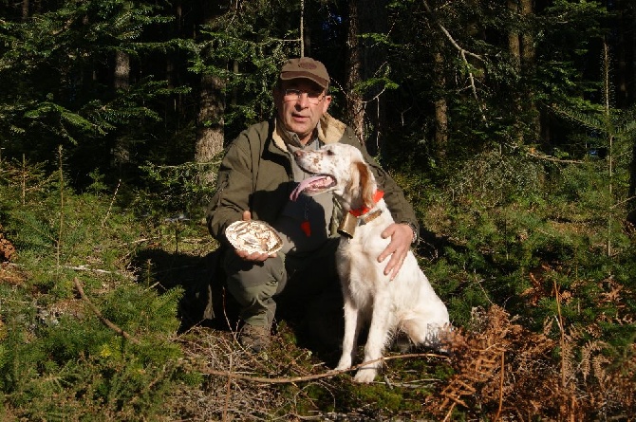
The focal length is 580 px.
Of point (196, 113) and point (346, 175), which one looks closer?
point (346, 175)

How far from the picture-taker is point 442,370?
3283 millimetres

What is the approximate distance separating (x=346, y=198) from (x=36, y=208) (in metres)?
3.41

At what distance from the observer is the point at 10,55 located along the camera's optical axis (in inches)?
236

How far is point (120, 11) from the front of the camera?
620cm

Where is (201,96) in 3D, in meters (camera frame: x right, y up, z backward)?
(-1.59, 1.57, -7.86)

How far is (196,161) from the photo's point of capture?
7.11 metres

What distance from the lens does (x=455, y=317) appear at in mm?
3791

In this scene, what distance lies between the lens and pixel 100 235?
5.64 metres

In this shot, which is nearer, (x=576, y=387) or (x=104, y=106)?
(x=576, y=387)

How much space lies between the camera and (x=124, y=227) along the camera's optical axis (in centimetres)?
639

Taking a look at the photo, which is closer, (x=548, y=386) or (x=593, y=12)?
(x=548, y=386)

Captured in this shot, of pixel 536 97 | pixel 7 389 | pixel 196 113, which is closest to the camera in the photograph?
pixel 7 389

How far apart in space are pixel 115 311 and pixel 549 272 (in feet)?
8.58

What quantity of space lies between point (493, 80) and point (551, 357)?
4.29m

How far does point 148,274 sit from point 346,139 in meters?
1.64

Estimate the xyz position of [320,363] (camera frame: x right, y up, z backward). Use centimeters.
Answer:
(1, -94, -353)

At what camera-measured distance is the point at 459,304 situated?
3.86 m

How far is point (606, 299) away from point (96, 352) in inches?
109

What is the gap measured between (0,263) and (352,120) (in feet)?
12.3

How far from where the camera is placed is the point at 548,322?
321cm

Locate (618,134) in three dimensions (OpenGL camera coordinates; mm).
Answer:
(1867, 478, -3580)

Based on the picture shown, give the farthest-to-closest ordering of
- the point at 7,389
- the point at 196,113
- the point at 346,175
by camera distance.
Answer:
the point at 196,113 > the point at 346,175 > the point at 7,389
